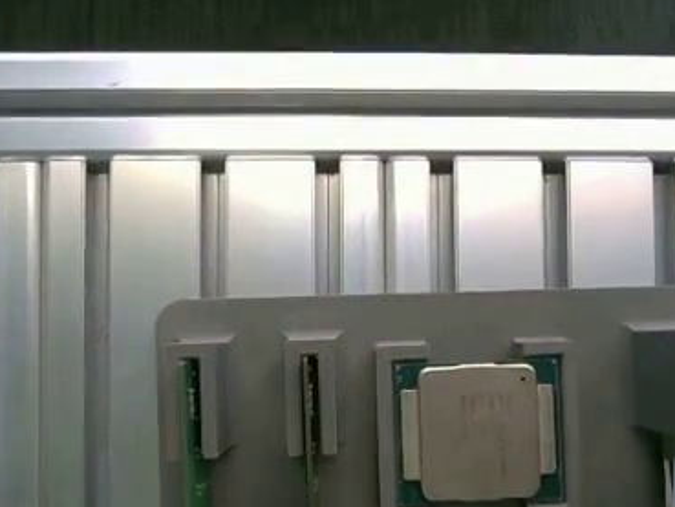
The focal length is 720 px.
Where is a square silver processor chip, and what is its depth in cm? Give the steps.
Location: (478, 409)
Endpoints: (479, 365), (479, 500)
Apparent size = 500 - 365 = 135 px
Real size ≈ 4.3 cm
Distance = focal length × real size / apparent size = 720 × 4.3 / 135 = 22.9 cm
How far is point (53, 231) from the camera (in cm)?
24.8
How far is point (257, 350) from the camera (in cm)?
24.1
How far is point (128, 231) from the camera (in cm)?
24.8
